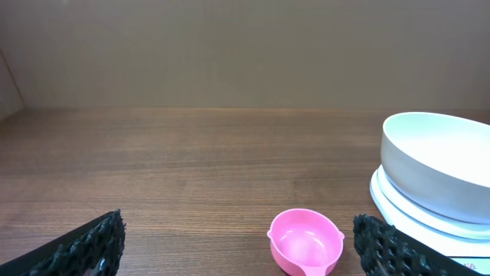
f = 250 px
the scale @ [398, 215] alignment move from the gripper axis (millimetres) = 183 right and 138 down
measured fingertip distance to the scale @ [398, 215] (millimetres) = 276
